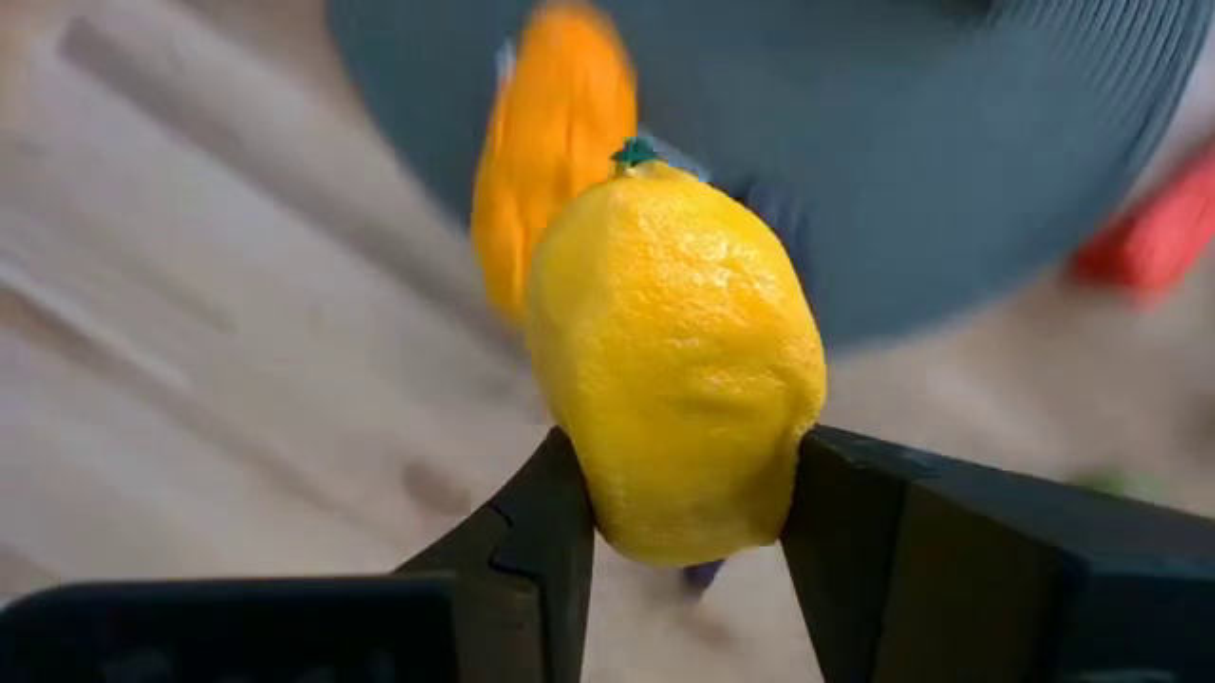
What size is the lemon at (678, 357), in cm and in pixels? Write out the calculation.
Real size: about 5.8 cm
Opposite edges: (605, 183), (757, 543)
Size in the image = sqrt((757 - 605)^2 + (543 - 183)^2) = 391 px
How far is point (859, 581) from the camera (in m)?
0.07
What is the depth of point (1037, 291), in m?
0.26
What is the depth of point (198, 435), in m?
0.25
